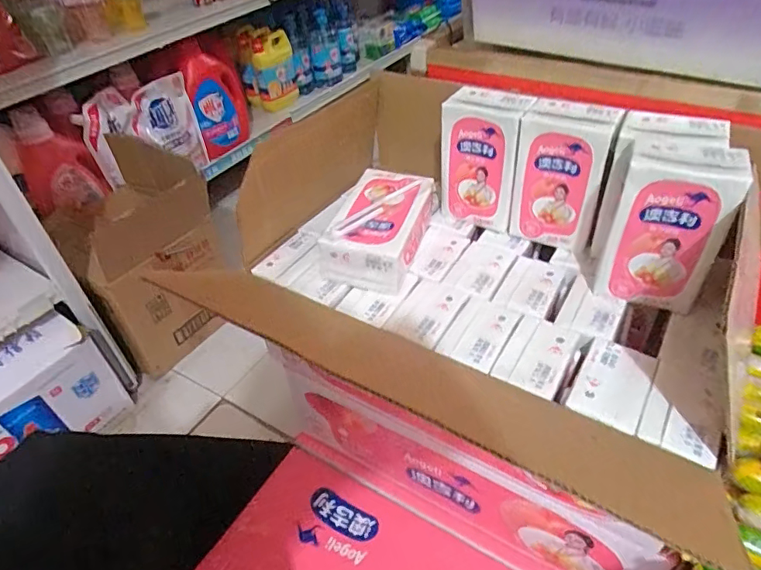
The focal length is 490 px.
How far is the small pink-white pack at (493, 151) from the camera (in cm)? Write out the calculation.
Opposite edges: (491, 89), (463, 219)
Real size: about 11.5 cm
Size in the image = sqrt((491 - 463)^2 + (219 - 89)^2) = 133 px
Distance from the camera = focal length * real size / size in the image = 490 * 11.5 / 133 = 42.4 cm
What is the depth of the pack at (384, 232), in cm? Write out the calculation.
Opposite edges: (400, 173), (351, 285)
Real size: about 10.2 cm
Size in the image = sqrt((400 - 351)^2 + (285 - 173)^2) = 122 px
Distance from the camera = focal length * real size / size in the image = 490 * 10.2 / 122 = 41.0 cm
